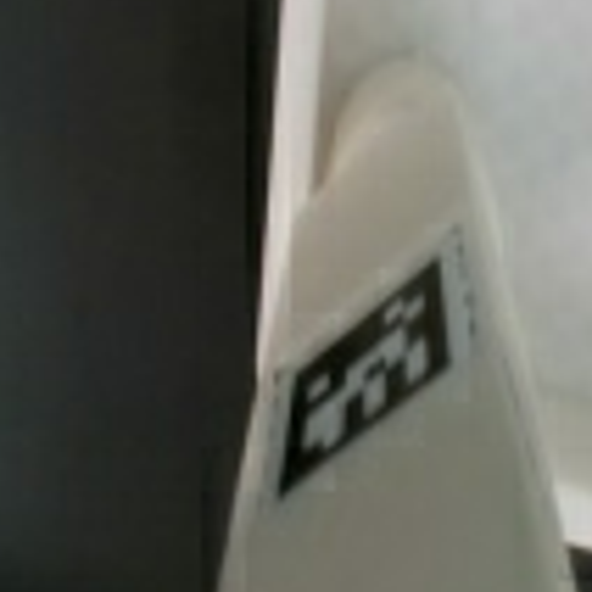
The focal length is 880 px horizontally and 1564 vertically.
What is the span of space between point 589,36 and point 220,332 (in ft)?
0.276

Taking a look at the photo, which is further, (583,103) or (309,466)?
(583,103)

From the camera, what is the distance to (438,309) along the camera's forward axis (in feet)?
0.322

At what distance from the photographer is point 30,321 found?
0.196 metres

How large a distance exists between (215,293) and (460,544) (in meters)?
0.125

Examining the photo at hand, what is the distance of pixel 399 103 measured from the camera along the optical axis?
0.558 feet

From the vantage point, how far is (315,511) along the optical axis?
0.087 m

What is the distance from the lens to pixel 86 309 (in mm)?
194

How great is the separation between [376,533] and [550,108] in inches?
4.33

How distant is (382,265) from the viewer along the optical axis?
10.3cm

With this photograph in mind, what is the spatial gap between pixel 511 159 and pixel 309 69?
0.048 m

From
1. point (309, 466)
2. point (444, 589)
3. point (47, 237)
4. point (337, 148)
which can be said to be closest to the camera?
point (444, 589)

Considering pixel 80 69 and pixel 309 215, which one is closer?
pixel 309 215

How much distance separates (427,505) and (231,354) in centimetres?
11.9

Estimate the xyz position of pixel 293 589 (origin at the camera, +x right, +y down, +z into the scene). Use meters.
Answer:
(0.000, 0.015, 0.081)

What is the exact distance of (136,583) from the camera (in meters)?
0.206

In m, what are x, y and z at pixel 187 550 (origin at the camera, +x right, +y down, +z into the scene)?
(-0.024, 0.032, 0.203)

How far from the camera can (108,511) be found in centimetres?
20.3

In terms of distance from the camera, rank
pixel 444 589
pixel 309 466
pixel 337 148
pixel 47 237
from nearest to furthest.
1. pixel 444 589
2. pixel 309 466
3. pixel 337 148
4. pixel 47 237

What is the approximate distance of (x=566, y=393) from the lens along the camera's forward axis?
0.607 feet

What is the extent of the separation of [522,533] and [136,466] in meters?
0.143

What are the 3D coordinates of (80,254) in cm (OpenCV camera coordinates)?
(-4.4, -0.5, 19.2)
